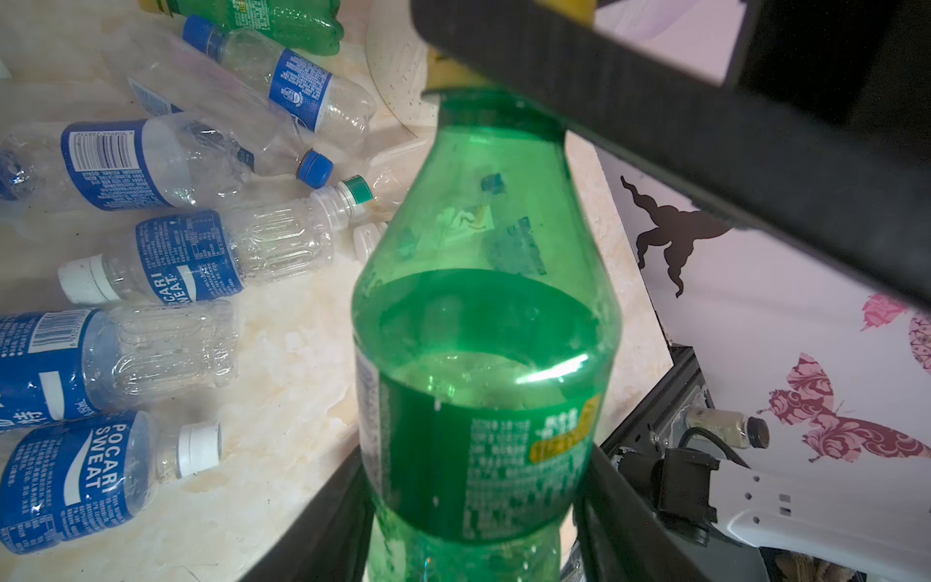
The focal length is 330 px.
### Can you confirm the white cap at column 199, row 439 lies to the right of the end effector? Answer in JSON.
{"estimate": false}

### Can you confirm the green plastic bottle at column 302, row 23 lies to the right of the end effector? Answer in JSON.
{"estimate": false}

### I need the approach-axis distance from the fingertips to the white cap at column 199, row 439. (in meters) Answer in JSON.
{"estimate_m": 0.094}

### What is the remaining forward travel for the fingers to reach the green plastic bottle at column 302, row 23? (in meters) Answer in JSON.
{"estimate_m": 0.331}

